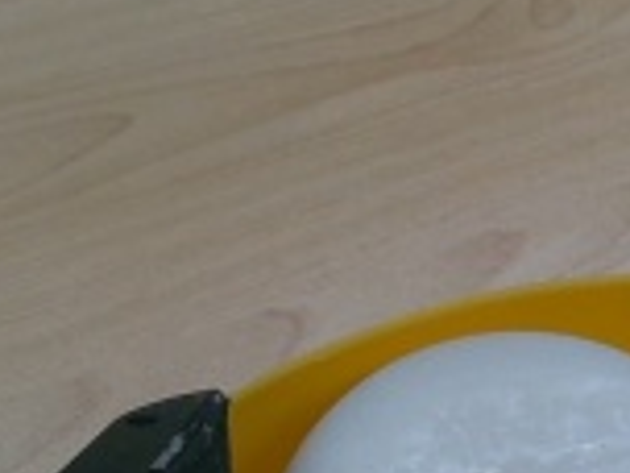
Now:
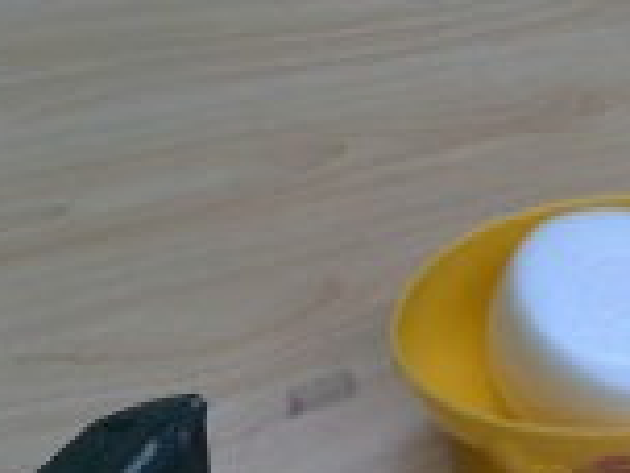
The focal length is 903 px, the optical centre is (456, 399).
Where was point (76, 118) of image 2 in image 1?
out of view
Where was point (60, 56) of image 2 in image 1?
out of view
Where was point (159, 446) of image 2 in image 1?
on the gripper
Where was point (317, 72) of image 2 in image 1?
out of view
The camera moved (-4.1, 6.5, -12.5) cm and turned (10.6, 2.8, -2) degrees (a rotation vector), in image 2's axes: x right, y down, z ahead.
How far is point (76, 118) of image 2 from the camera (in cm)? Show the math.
Match in image 1: out of view, so can't triangulate
Depth by eye ≈ 32.4 cm
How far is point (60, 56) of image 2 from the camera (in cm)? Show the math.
Match in image 1: out of view, so can't triangulate
Depth by eye ≈ 34.2 cm
